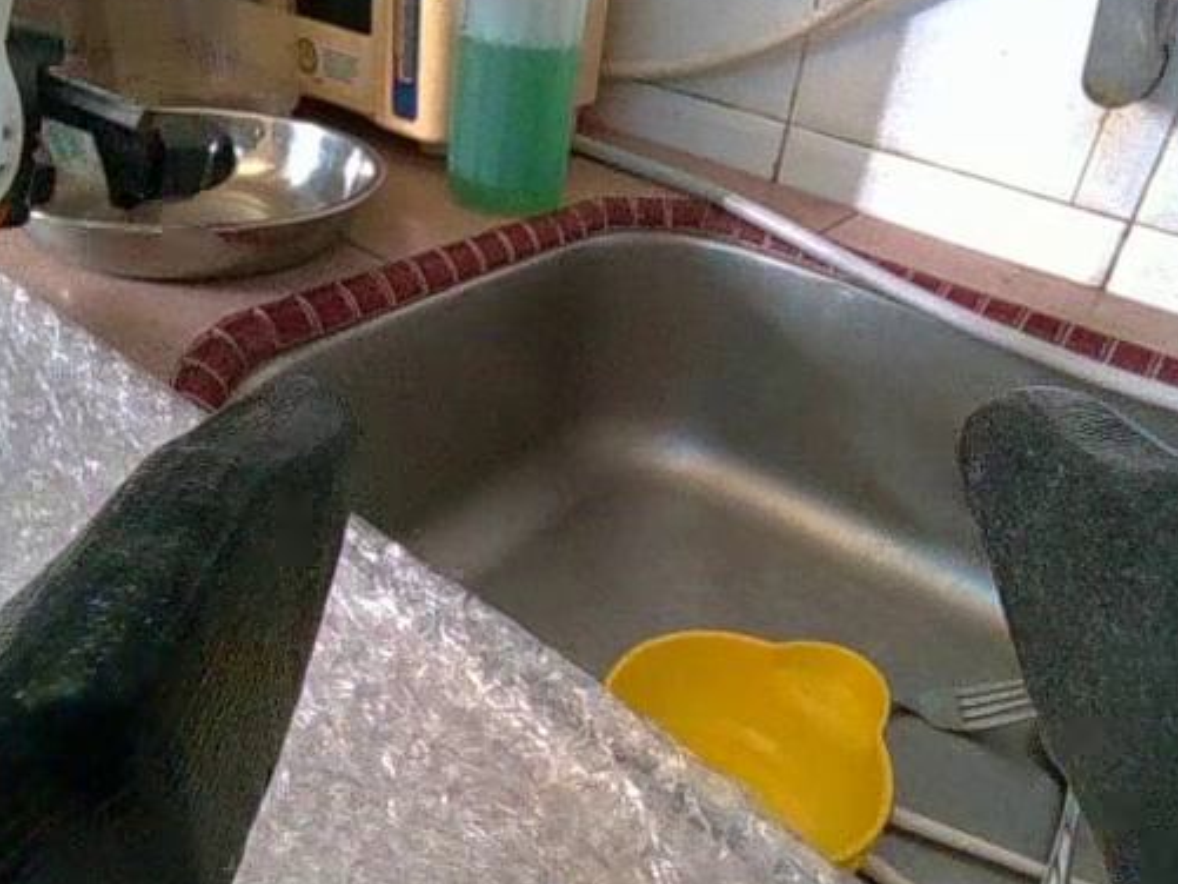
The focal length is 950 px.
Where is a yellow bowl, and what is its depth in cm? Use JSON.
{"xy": [788, 718], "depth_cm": 36.6}
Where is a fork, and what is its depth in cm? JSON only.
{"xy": [965, 718], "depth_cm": 41.0}
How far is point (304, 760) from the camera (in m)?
0.167
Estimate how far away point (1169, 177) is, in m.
0.452
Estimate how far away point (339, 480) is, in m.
0.092
